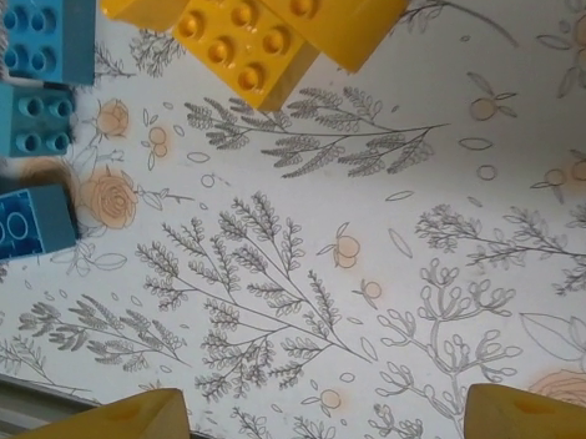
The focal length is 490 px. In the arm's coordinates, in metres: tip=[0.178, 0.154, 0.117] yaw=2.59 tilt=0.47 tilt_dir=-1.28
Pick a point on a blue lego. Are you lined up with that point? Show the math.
Blue lego: at (26, 222)
Going straight down, the gripper lands at: (417, 278)
Offset right in the image ≈ -0.178 m
Offset up in the image ≈ 0.021 m
Image right, in the arm's axes = (cos(yaw), sin(yaw)) = (cos(2.59), sin(2.59)) = (-0.852, 0.524)
Image up, in the arm's axes = (-sin(yaw), cos(yaw)) = (-0.524, -0.852)
Move = offset right × image right + offset up × image up = -0.178 × (-0.852, 0.524) + 0.021 × (-0.524, -0.852) = (0.141, -0.111) m
Target = tip + move = (0.178, 0.154) + (0.141, -0.111) = (0.319, 0.043) m
Length of the move = √(0.141² + (-0.111)²) = 0.179 m
Lined up (within 0.02 m)? 0.179 ≥ 0.02, so no
